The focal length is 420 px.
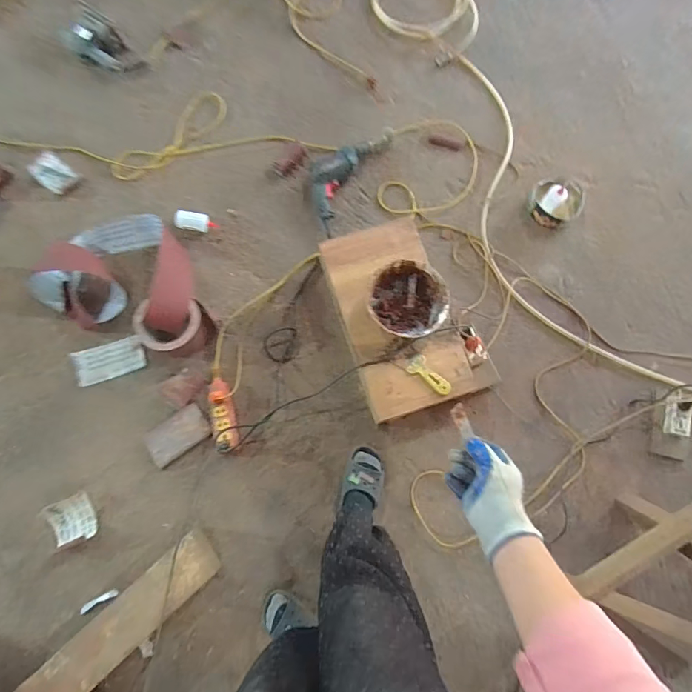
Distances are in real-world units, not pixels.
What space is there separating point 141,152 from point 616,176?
5.118 feet

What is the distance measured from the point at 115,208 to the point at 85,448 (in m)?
0.73

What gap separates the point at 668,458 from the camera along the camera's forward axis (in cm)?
118.6

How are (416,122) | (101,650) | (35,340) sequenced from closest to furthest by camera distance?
(101,650)
(35,340)
(416,122)

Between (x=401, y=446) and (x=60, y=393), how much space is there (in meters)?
1.00

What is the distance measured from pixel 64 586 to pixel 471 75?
77.76 inches

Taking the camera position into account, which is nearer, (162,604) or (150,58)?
(162,604)

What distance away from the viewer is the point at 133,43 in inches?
55.48

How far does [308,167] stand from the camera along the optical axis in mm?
1339

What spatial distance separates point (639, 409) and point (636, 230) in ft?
1.84

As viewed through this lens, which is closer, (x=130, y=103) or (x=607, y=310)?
(x=607, y=310)

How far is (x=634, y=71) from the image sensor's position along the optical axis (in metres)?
1.46

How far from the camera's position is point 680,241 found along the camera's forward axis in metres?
1.32

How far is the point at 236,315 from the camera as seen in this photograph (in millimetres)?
1272

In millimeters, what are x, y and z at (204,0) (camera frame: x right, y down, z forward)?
(-492, -1205, 1471)

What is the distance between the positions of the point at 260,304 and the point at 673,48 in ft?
5.75

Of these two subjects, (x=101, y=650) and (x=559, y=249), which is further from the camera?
(x=559, y=249)

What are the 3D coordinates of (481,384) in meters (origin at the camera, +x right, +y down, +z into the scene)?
(0.392, 0.110, 1.217)

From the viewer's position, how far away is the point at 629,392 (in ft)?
4.00

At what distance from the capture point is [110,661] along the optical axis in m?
1.03

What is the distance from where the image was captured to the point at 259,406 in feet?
4.00

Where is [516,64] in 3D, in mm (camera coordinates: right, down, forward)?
(615, -1015, 1520)

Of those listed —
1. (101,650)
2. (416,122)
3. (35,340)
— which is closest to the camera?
(101,650)
